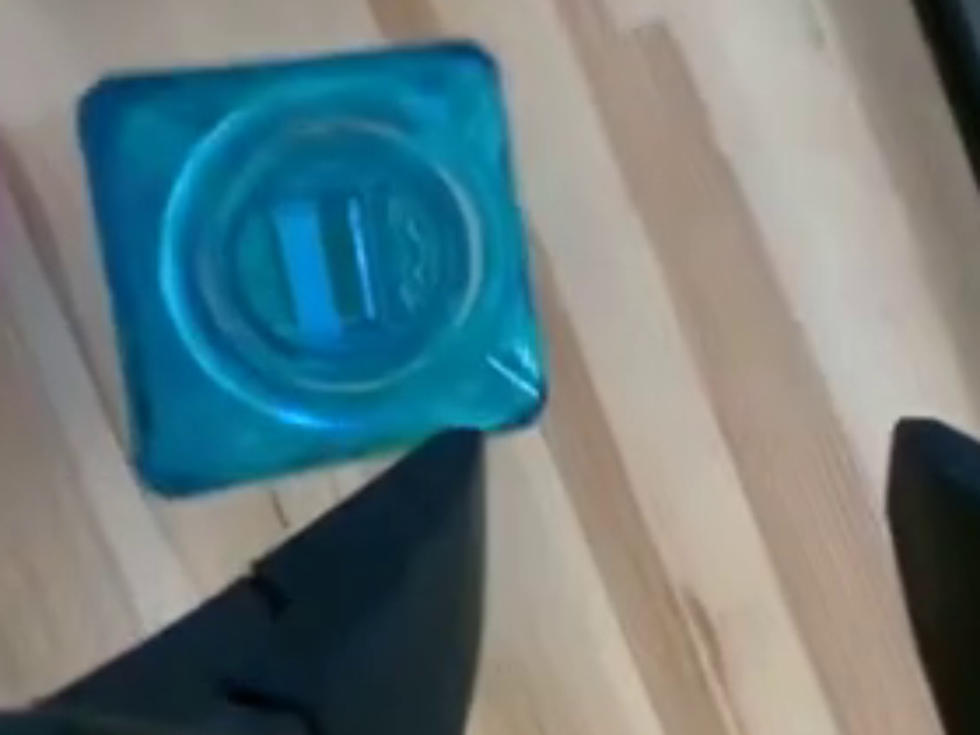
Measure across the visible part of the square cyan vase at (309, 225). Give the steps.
Physical size ≈ 6.1 cm
Endpoints: (282, 64), (348, 457)
Apparent size = √((348 - 282)² + (457 - 64)²) = 399 px
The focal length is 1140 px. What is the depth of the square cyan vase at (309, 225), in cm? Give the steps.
Depth = focal length · physical size / apparent size = 1140 · 6.1 / 399 = 17.4 cm
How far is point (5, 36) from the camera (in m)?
0.249
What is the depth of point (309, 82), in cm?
17.4
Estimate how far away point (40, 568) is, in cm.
25.0
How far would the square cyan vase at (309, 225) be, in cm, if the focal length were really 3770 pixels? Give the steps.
Depth = focal length · physical size / apparent size = 3770 · 6.1 / 399 = 57.6 cm
